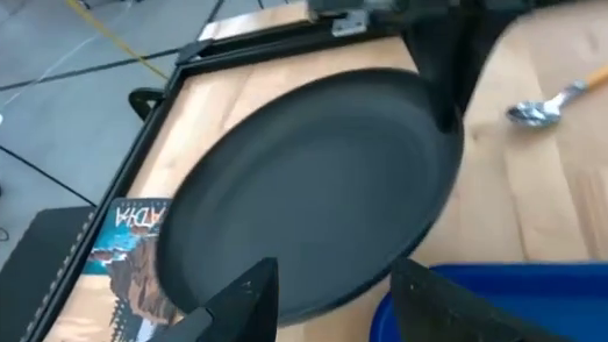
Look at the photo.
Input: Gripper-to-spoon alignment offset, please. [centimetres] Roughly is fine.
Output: right 23, up 2
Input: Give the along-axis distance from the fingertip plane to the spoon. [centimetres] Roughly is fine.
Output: 30
